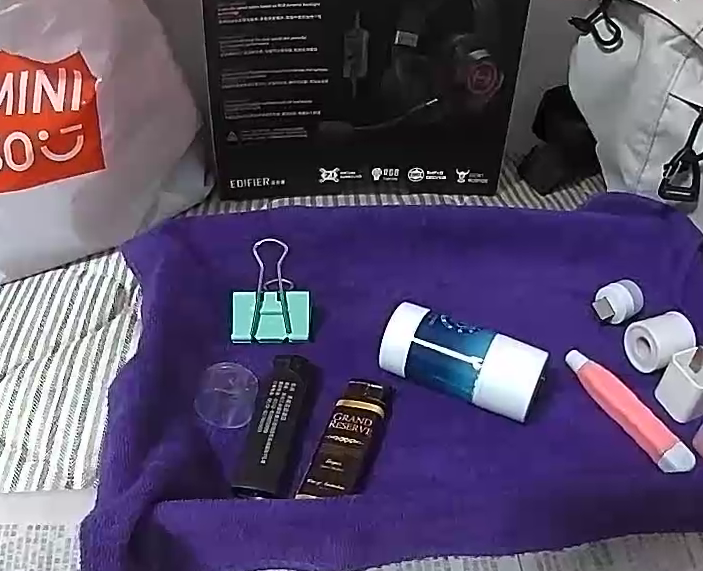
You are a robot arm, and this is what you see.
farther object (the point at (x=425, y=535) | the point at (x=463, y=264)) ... the point at (x=463, y=264)
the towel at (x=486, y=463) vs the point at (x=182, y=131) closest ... the towel at (x=486, y=463)
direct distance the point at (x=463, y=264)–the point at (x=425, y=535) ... 198 mm
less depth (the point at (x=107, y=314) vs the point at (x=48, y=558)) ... the point at (x=48, y=558)
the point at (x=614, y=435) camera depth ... 278 mm
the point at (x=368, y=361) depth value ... 315 mm
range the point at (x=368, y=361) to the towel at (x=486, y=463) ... 83 mm
